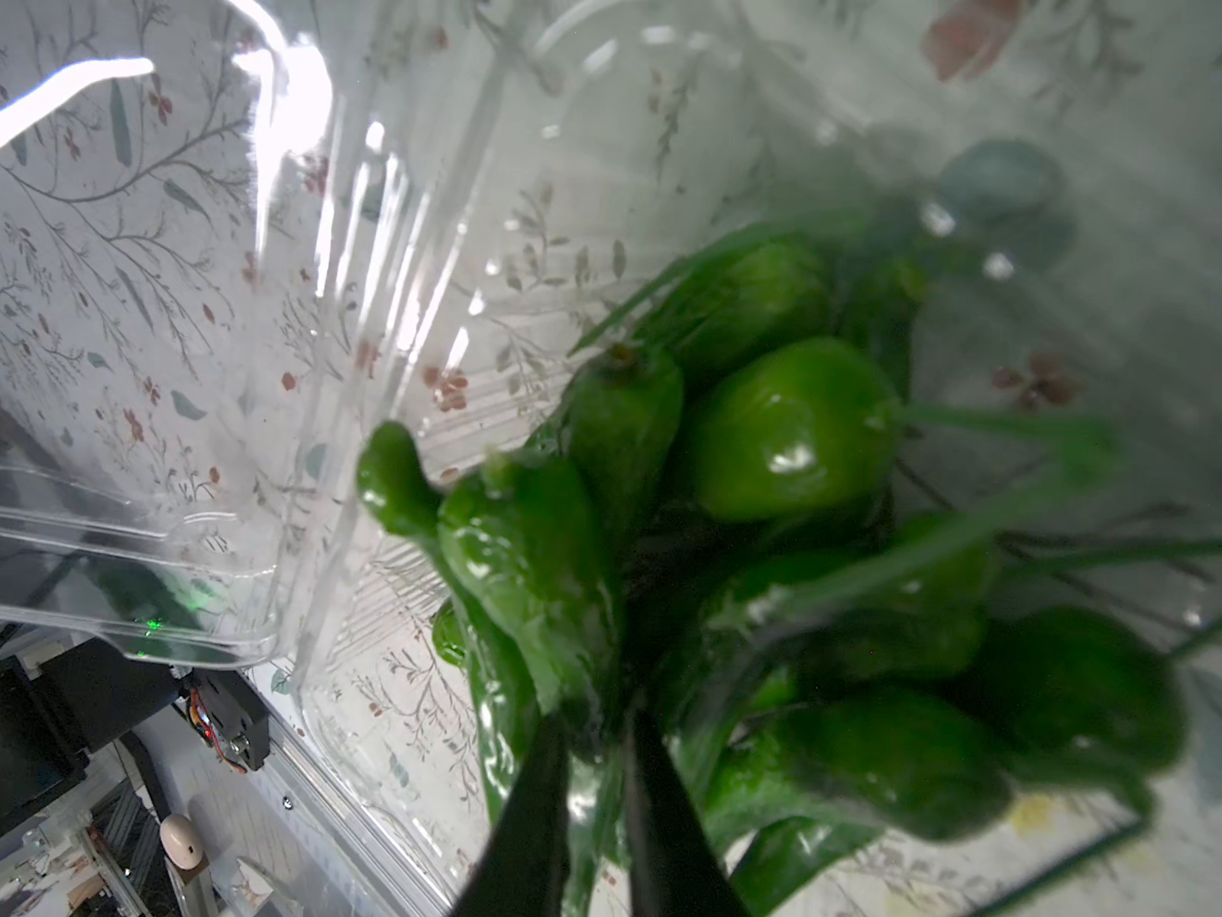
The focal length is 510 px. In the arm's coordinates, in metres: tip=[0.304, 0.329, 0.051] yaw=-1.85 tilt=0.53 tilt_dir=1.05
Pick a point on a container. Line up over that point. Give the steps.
Container: at (1155, 291)
Spot straight below the gripper: (689, 611)
Gap right in the image ≈ 0.066 m
Gap up in the image ≈ 0.075 m
Image right, in the arm's axes = (cos(yaw), sin(yaw)) = (cos(-1.85), sin(-1.85)) = (-0.276, -0.961)
Image up, in the arm's axes = (-sin(yaw), cos(yaw)) = (0.961, -0.276)
Move = gap right × image right + gap up × image up = 0.066 × (-0.276, -0.961) + 0.075 × (0.961, -0.276) = (0.054, -0.084) m
New position = tip + move = (0.304, 0.329) + (0.054, -0.084) = (0.358, 0.245) m
Distance to move = √(0.054² + (-0.084)²) = 0.100 m
Lined up already (within 0.02 m)? 0.100 ≥ 0.02, so no
